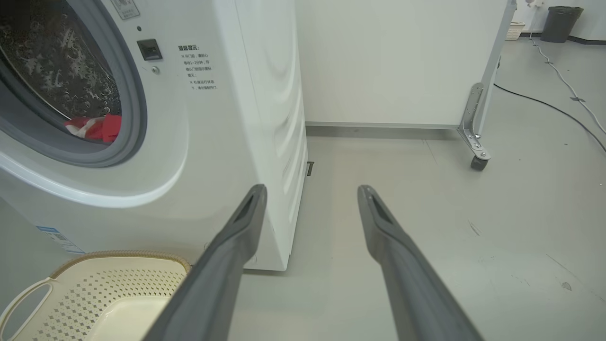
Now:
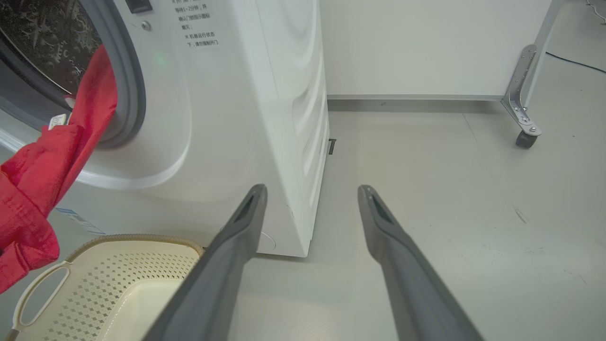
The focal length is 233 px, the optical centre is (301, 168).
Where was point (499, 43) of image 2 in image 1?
[452, 81]
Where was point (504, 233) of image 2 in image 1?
[460, 245]
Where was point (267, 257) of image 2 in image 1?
[248, 272]
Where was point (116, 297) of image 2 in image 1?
[96, 316]
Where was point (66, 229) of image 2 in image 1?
[42, 249]
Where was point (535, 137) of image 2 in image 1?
[486, 161]
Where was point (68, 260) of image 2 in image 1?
[52, 277]
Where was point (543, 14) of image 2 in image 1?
[486, 58]
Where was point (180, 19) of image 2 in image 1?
[187, 69]
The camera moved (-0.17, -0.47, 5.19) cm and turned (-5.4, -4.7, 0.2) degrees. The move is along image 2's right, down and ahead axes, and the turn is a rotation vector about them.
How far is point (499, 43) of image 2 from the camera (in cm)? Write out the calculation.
Match in image 1: (452, 81)
Lens distortion: too large to triangulate
Depth ≈ 60.6 cm
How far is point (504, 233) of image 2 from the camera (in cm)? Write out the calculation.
Match in image 1: (460, 245)
Lens distortion: too large to triangulate
Depth ≈ 45.7 cm
